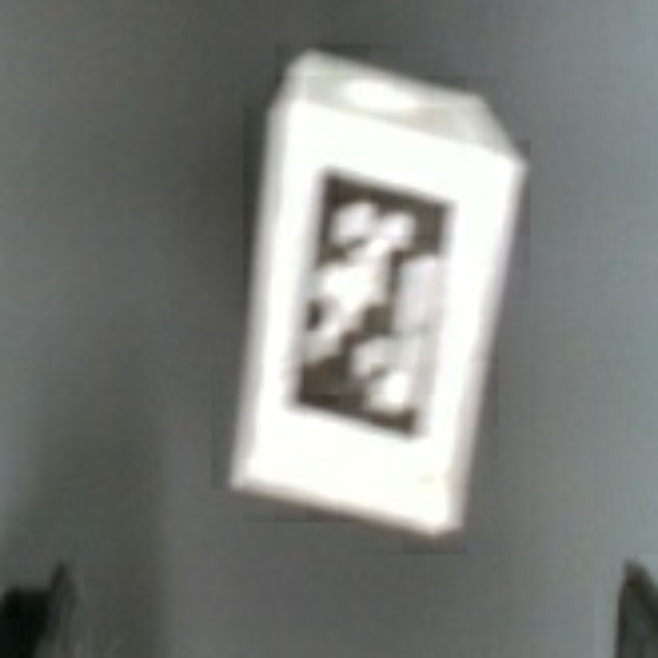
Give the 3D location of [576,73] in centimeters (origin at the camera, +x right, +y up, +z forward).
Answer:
(4.3, 2.5, 11.0)

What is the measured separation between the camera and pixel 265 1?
10.8cm

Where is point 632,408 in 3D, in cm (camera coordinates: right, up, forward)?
(5.7, -0.8, 12.1)

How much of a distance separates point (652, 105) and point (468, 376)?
49mm

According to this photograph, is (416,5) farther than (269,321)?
Yes

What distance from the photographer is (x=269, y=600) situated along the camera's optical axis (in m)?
0.130

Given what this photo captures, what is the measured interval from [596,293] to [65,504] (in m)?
0.105

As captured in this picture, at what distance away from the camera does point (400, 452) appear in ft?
0.299

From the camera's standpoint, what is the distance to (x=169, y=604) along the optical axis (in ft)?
0.429

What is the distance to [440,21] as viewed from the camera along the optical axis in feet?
0.356

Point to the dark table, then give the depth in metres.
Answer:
[21, 173], 0.115 metres

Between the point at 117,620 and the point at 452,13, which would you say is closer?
the point at 452,13

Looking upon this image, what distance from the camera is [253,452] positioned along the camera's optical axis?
0.091m

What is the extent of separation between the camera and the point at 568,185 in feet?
0.372

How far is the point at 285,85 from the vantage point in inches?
4.38

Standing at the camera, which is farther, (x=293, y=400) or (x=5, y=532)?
(x=5, y=532)

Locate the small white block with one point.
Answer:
(376, 293)

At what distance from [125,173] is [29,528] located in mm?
48

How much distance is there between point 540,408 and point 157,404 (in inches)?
2.91
